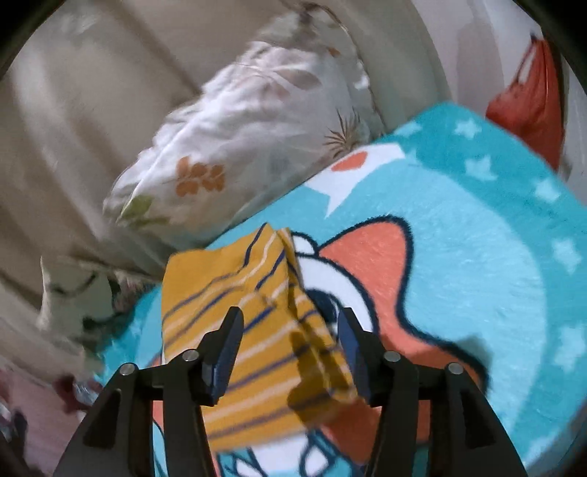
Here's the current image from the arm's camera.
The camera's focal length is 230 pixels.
(1) Camera distance of pixel [414, 276] in mm? Digits only.
Solution: 201
(2) Which one is closer to the lens, the cloth at [235, 294] or pixel [285, 254], in this image?
Solution: cloth at [235, 294]
(3) In terms of distance from the camera, does pixel [295, 258] exceed pixel [214, 360]? (yes/no)
Solution: Yes
